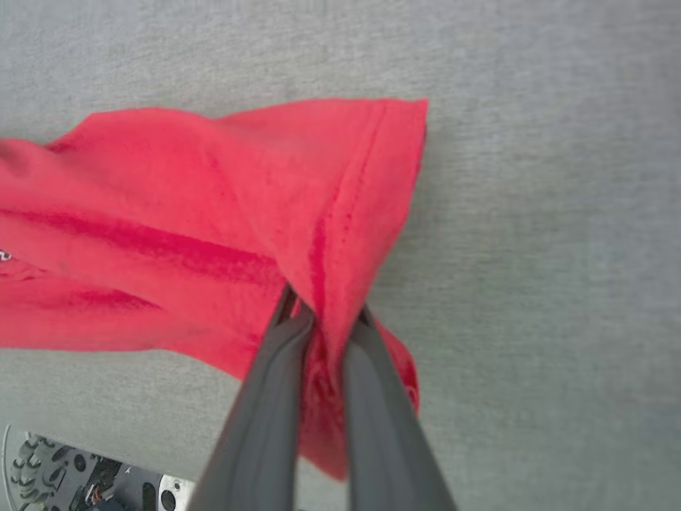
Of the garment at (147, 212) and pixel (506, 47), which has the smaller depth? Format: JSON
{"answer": "pixel (506, 47)"}
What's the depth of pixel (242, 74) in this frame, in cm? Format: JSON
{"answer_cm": 15.5}
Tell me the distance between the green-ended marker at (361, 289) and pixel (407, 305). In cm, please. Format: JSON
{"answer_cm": null}
